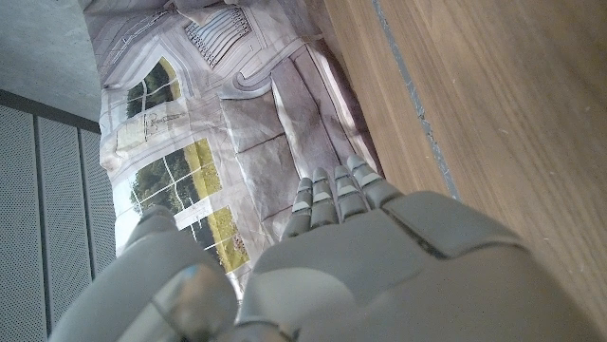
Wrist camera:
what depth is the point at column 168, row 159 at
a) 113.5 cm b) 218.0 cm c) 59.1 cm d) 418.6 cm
c
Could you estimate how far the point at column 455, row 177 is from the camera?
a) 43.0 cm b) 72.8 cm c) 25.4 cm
c
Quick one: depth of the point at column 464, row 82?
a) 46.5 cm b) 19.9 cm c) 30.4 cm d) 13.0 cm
b
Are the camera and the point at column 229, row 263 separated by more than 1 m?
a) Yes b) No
b
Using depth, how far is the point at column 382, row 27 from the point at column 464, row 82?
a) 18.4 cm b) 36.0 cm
a
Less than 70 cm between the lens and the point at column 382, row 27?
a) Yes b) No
a
